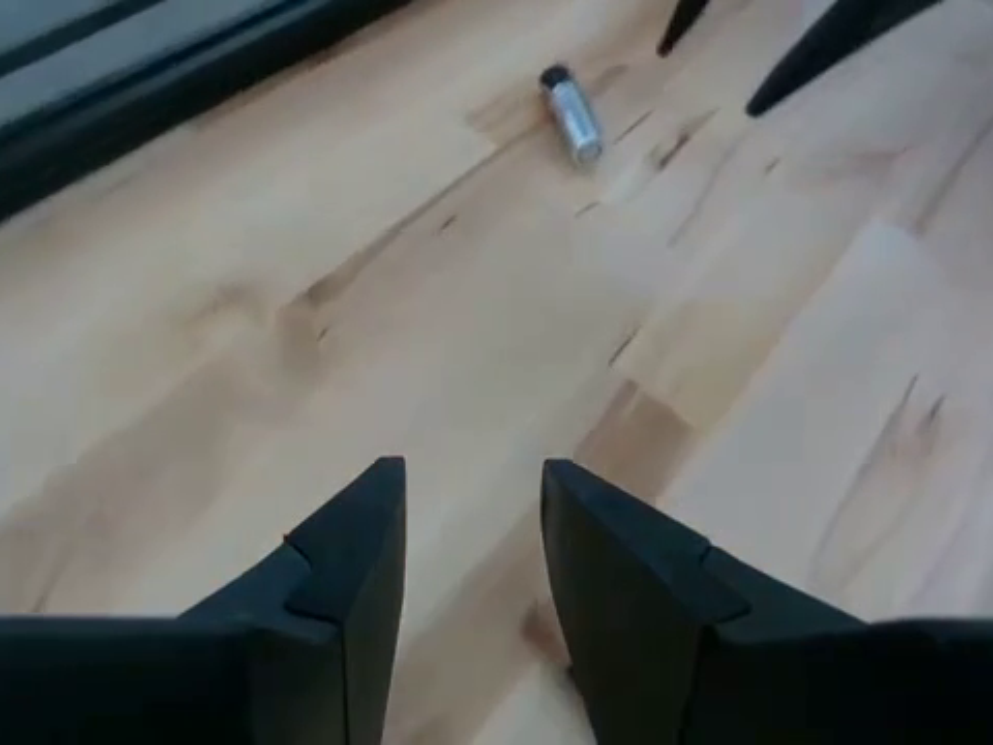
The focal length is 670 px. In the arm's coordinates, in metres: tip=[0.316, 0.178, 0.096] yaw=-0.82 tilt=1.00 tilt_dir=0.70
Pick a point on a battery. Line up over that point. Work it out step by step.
Battery: pixel (565, 100)
Spot straight below the gripper: (431, 643)
Error right in the picture ≈ 0.056 m
Error up in the picture ≈ 0.210 m
Picture right, in the arm's axes = (cos(yaw), sin(yaw)) = (cos(-0.82), sin(-0.82)) = (0.682, -0.731)
Picture up, in the arm's axes = (-sin(yaw), cos(yaw)) = (0.731, 0.682)
Move = error right × picture right + error up × picture up = 0.056 × (0.682, -0.731) + 0.210 × (0.731, 0.682) = (0.192, 0.102) m
Goal = tip + move = (0.316, 0.178) + (0.192, 0.102) = (0.508, 0.280) m
Length of the move = √(0.192² + 0.102²) = 0.217 m
Lined up already (within 0.02 m)? 0.217 ≥ 0.02, so no
